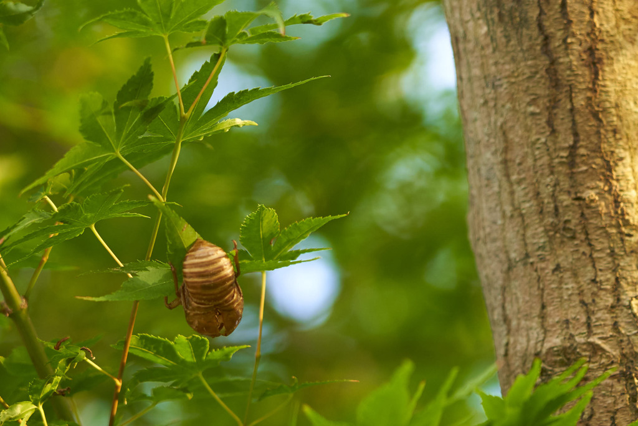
What distance separates the cicada shell from the camera?

7.5 in

Tell me whether the leaf stem at [43, 256] is closer to the camera than the green maple leaf at [257, 33].

no

Say the depth of the point at [564, 194].

9.7 in

Estimate the distance between the camera and the point at [110, 127].

7.3 in

Please tell me the depth of the point at [585, 236] as seen from the camera.

9.6 in

